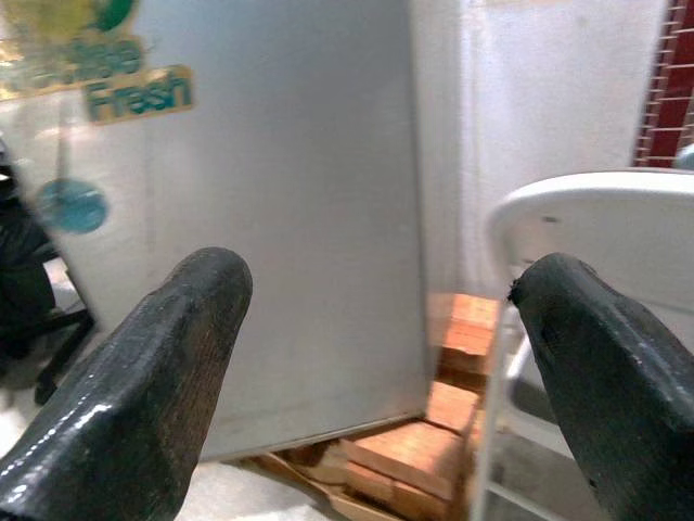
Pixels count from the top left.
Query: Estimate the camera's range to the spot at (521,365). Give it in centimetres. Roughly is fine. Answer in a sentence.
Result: The scene depth at the spot at (521,365) is 61 cm.
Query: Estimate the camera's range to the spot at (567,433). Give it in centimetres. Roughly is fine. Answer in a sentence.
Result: The scene depth at the spot at (567,433) is 8 cm.
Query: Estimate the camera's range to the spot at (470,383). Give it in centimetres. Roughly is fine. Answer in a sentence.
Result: The scene depth at the spot at (470,383) is 92 cm.
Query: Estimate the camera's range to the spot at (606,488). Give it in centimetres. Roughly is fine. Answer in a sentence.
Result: The scene depth at the spot at (606,488) is 7 cm.
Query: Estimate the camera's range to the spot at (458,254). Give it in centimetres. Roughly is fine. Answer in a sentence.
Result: The scene depth at the spot at (458,254) is 100 cm.
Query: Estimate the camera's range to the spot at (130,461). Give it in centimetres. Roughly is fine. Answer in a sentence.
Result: The scene depth at the spot at (130,461) is 6 cm.
